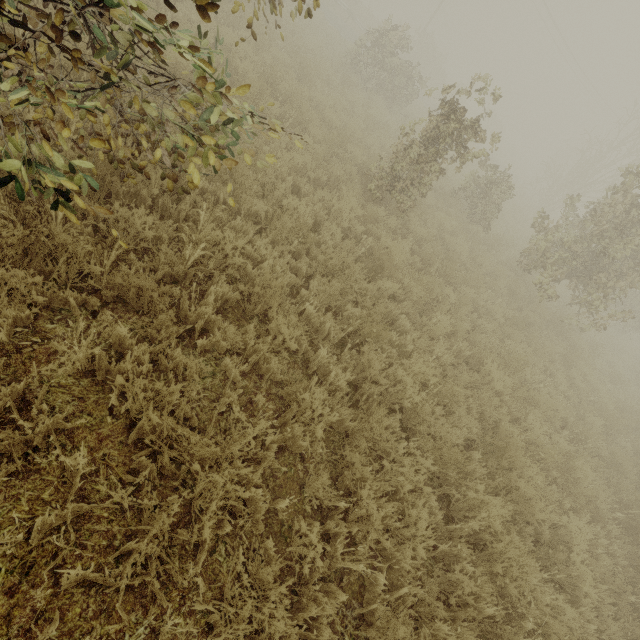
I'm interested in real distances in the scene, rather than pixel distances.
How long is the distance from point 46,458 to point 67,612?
1001 millimetres

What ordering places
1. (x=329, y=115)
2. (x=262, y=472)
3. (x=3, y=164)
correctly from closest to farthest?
(x=3, y=164) → (x=262, y=472) → (x=329, y=115)

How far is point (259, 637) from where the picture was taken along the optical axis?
2.29m

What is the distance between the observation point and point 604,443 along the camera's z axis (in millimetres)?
7723

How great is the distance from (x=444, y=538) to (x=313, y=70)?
13.3 meters

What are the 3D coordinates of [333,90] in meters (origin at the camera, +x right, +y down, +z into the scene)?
(0.50, -8.51, 11.86)

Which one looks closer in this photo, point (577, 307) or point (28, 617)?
point (28, 617)

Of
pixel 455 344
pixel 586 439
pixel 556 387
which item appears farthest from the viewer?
pixel 556 387

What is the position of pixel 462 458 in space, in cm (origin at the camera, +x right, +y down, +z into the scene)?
(178, 173, 399)

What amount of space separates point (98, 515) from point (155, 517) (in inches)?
17.4

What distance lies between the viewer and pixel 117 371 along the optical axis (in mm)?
2787

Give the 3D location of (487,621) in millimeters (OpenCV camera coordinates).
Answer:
(1838, 3309, 3512)

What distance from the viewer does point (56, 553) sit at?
2.17 meters

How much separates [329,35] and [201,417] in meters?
21.3

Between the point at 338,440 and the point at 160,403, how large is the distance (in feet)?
6.87

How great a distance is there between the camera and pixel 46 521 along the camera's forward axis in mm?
2049

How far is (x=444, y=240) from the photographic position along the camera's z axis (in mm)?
9836

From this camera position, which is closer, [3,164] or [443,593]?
[3,164]

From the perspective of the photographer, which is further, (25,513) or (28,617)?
(25,513)

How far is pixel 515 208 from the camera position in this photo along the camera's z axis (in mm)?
19875

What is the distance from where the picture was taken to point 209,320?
363cm

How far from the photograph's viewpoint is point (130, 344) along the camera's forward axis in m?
2.95

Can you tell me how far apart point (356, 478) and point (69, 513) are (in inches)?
102
